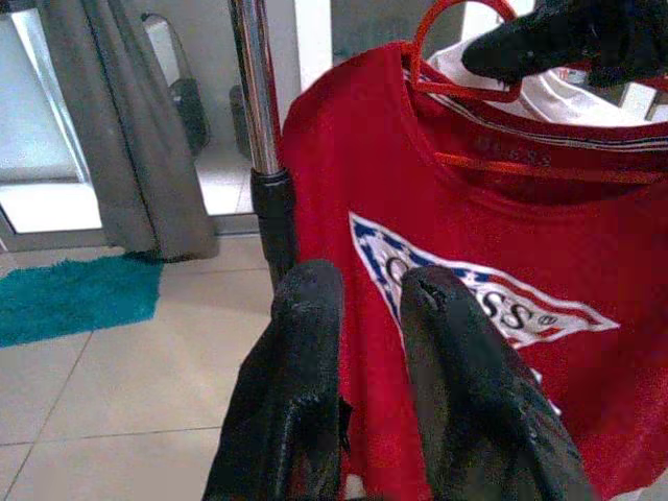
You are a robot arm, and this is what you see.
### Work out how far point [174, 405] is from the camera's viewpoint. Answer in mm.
938 mm

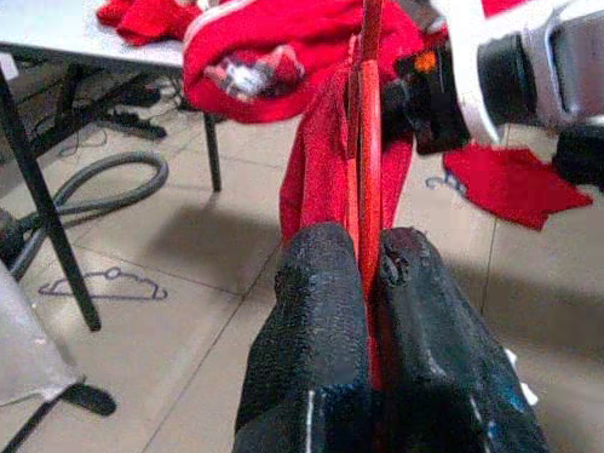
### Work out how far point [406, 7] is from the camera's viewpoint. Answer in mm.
277 mm

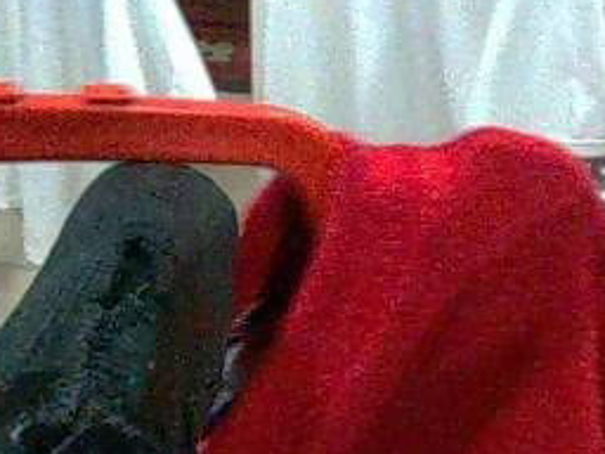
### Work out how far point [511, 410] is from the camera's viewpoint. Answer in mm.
117 mm

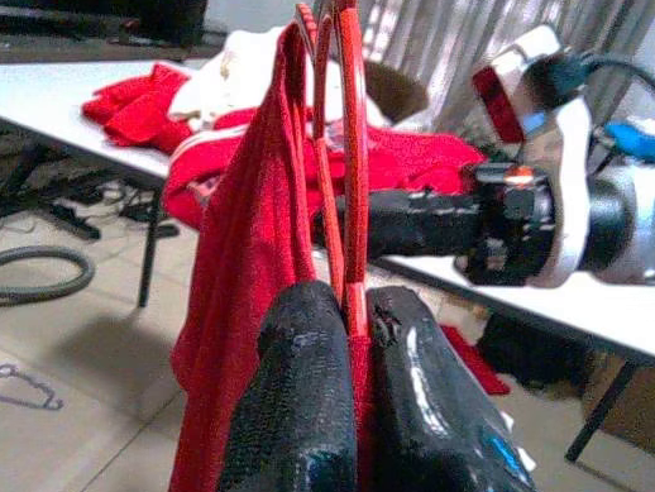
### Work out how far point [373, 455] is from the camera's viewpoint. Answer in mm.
66 mm

